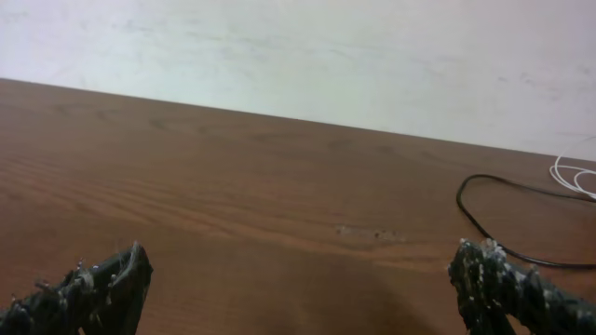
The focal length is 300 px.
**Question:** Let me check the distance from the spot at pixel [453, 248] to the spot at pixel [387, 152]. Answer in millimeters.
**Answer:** My estimate is 223 mm.

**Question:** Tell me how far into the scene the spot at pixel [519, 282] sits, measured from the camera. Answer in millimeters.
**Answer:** The spot at pixel [519, 282] sits about 68 mm away.

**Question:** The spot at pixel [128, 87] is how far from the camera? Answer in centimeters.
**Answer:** 64.9 cm.

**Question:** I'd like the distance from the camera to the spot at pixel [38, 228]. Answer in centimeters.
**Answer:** Estimated at 31.8 cm.

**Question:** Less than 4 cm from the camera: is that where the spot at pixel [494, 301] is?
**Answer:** no

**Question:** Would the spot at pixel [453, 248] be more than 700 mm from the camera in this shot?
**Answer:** no

